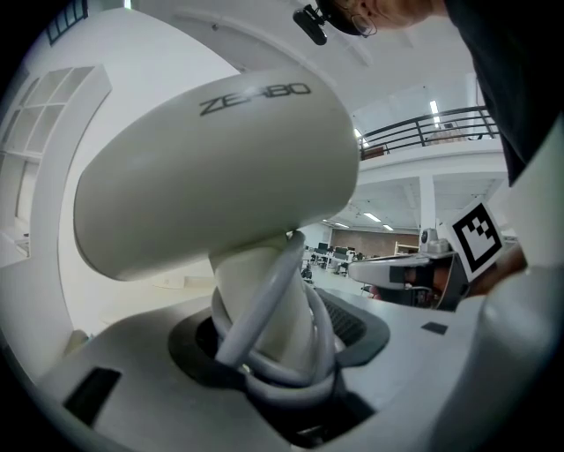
Measured from the camera, the closer of the dryer near [211, 168] and the surface at [345, 248] is the dryer near [211, 168].
From the look of it, the surface at [327, 240] is 5.79 m from the camera.
The straight-line distance between the surface at [298, 300] and the dryer near [211, 168] is 0.08 m.
In this image, the depth of the surface at [325, 227] is roughly 5.65 m.
The surface at [345, 248] and the surface at [322, 199] sit about 6.00 m from each other.
Measured from the camera, the farther of the surface at [322, 199] and the surface at [373, 253] is the surface at [373, 253].
The range from the camera to the surface at [383, 141] is 2.09 m.
From the look of it, the surface at [298, 300] is 0.07 m from the camera.
